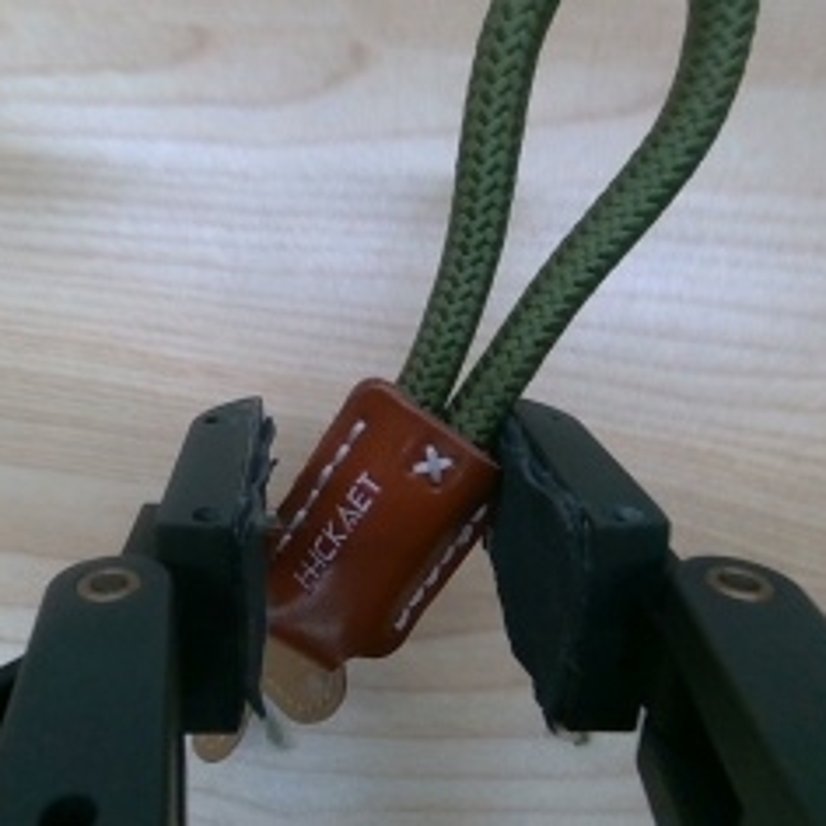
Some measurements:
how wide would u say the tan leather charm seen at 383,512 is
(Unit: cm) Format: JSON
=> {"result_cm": 2.2}
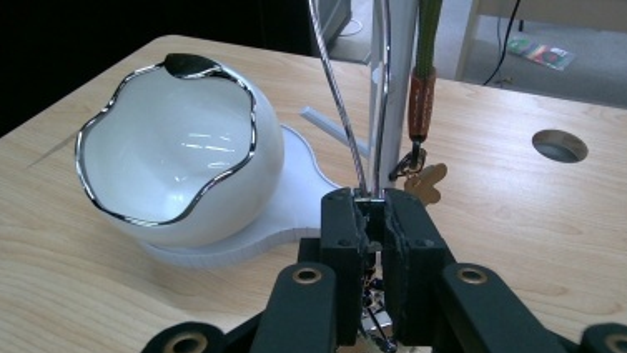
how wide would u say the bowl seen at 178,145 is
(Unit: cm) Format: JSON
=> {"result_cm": 12.2}
